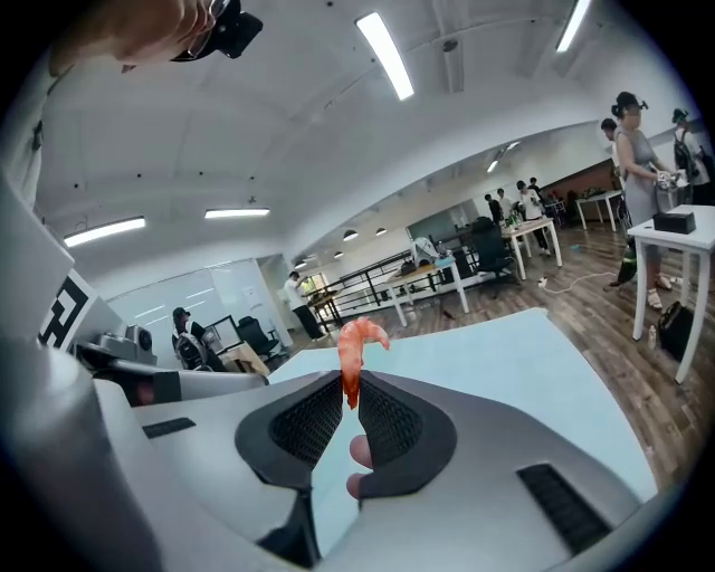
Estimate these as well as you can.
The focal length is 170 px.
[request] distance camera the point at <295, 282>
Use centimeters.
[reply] Somewhere near 322.3 cm.
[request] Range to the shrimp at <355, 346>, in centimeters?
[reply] The shrimp at <355, 346> sits about 10.9 cm away.
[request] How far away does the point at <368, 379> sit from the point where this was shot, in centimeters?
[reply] Looks like 9.4 cm.
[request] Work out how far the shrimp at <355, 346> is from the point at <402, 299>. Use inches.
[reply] 135.1 in
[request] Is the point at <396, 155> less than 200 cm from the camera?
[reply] No
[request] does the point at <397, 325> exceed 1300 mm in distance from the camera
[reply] Yes
